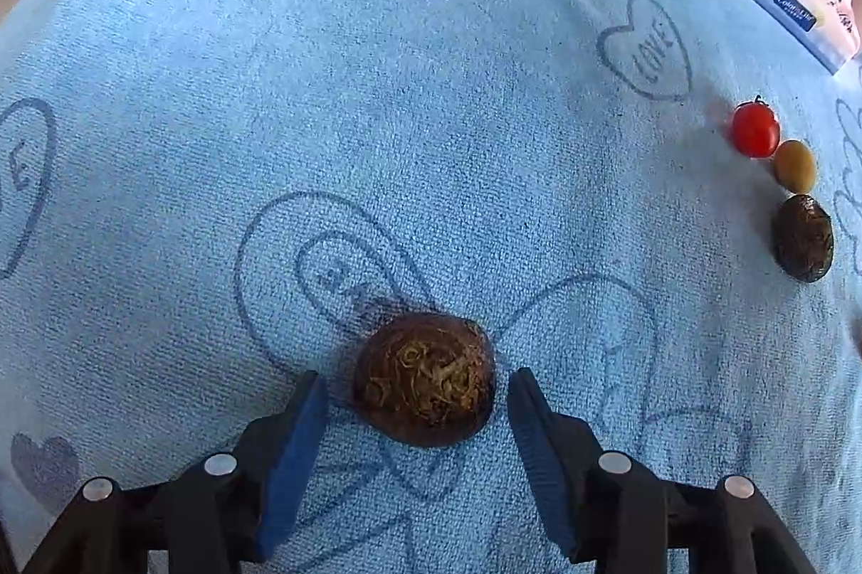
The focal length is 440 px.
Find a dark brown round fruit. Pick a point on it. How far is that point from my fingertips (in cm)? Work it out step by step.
Where the fingertips would meet: pixel (416, 381), depth ≈ 13.1 cm
Dark brown round fruit: pixel (427, 370), depth ≈ 10.9 cm
Forward = object depth − fingertip depth = 10.9 − 13.1 = -2.2 cm
Right of the fingertips ≈ 0.3 cm
Down from the fingertips ≈ -0.9 cm
Straight-line distance = √(forward² + right² + down²) = √((-2.2)² + 0.3² + (-0.9)²) = 2.4 cm
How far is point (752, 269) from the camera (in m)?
0.148
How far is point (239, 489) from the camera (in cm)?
7.0
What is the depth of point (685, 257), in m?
0.146
